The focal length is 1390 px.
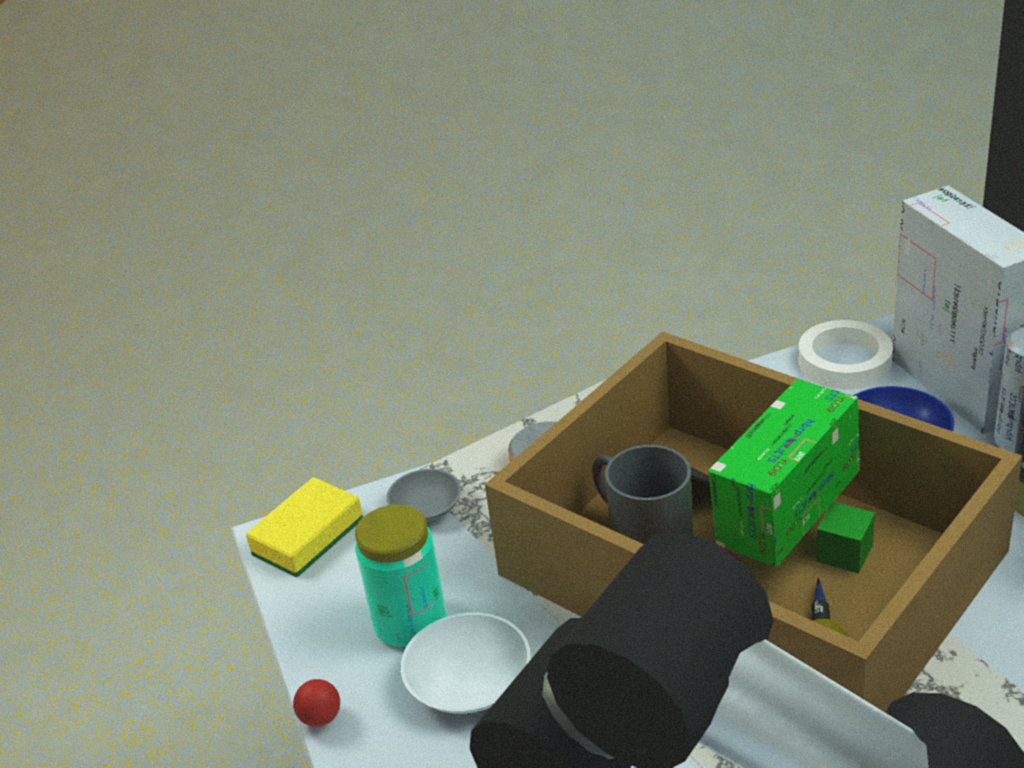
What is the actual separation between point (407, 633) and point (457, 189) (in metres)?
2.226

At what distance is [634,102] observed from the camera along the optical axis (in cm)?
371.8

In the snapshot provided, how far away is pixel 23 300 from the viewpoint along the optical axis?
3212 millimetres

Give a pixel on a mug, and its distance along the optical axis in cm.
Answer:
(646, 481), 141.8 cm

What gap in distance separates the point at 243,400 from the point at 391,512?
155.5cm

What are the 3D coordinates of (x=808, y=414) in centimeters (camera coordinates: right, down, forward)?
(27.9, 2.9, 131.1)

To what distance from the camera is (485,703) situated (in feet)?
4.139

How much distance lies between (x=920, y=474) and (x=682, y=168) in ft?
6.968

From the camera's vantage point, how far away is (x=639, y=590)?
2.933 ft

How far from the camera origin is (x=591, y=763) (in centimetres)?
96.8

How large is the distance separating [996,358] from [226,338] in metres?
1.907

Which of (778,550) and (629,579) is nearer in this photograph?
(629,579)

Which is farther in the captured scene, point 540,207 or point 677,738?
point 540,207

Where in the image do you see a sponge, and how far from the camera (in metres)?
[304,527], 1.446 metres

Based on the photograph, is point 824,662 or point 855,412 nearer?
point 824,662

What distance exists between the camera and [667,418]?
1551 millimetres

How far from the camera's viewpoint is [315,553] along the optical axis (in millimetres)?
1443

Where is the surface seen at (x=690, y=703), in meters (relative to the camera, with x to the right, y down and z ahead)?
(0.109, 0.196, 0.854)

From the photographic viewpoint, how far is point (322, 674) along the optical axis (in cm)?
132.1
